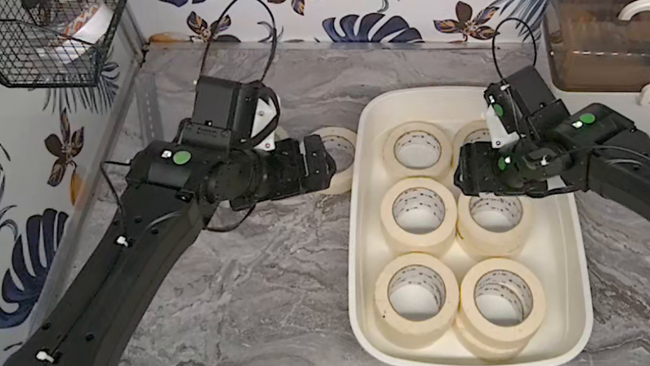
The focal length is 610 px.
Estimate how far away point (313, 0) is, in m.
1.19
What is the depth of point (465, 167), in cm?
78.0
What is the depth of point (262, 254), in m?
0.95
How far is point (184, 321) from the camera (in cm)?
88.4
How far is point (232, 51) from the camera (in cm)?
123.2
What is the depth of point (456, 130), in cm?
107.4
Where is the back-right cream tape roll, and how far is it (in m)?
(419, 150), 1.066 m
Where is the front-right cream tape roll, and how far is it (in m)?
(502, 306), 0.900 m
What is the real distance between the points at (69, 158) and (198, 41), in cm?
35.4
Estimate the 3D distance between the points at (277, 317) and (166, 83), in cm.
53.3
